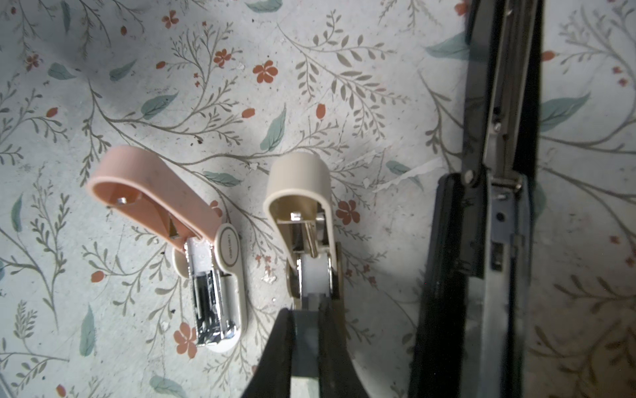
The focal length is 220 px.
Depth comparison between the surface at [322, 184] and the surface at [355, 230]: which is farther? The surface at [355, 230].
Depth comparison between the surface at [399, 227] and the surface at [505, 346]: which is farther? The surface at [399, 227].
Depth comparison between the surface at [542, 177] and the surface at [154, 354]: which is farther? The surface at [154, 354].
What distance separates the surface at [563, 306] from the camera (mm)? Around 109 millimetres.
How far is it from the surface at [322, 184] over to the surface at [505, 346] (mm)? Around 94 millimetres.
